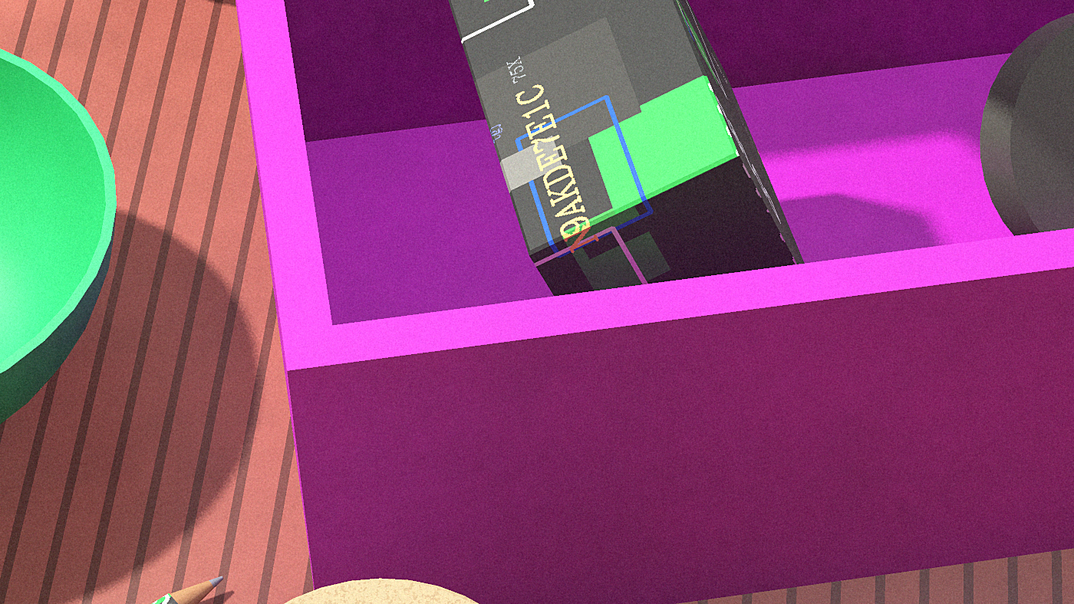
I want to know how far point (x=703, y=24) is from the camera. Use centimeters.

It's 98.4 cm away.

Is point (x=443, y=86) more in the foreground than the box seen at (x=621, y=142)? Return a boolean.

false

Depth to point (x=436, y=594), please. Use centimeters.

Approximately 75.6 cm.

